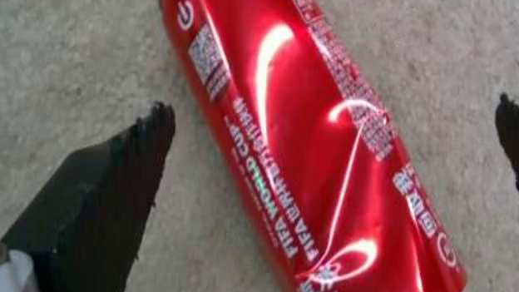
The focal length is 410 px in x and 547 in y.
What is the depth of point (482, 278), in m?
0.193
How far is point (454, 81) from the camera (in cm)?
21.7
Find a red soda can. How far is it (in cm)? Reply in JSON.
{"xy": [371, 272], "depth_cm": 13.6}
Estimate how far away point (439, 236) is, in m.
0.144
